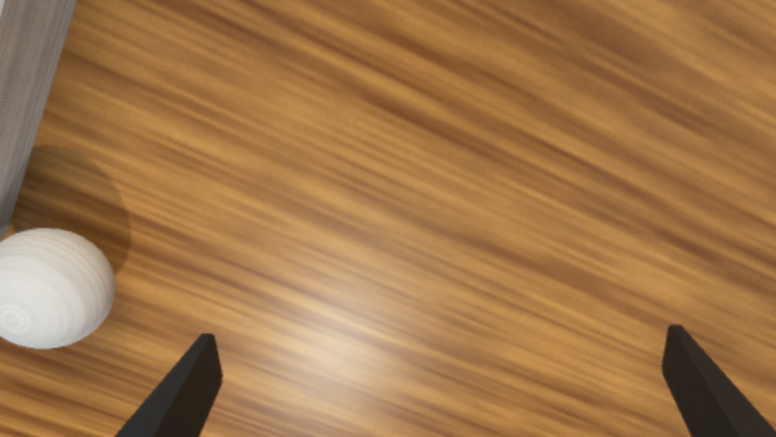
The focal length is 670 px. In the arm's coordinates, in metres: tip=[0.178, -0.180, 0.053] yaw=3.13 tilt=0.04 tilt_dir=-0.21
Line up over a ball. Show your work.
Ball: at (45, 287)
Spot straight below the gripper: (450, 210)
Gap right in the image ≈ -0.124 m
Gap up in the image ≈ -0.011 m
Image right, in the arm's axes = (cos(yaw), sin(yaw)) = (cos(3.13), sin(3.13)) = (-1.000, 0.012)
Image up, in the arm's axes = (-sin(yaw), cos(yaw)) = (-0.012, -1.000)
Move = gap right × image right + gap up × image up = -0.124 × (-1.000, 0.012) + (-0.011) × (-0.012, -1.000) = (0.124, 0.010) m
Goal = tip + move = (0.178, -0.180) + (0.124, 0.010) = (0.302, -0.170) m
Length of the move = √(0.124² + 0.010²) = 0.124 m
Lined up to begin with (within 0.02 m)? 0.124 ≥ 0.02, so no
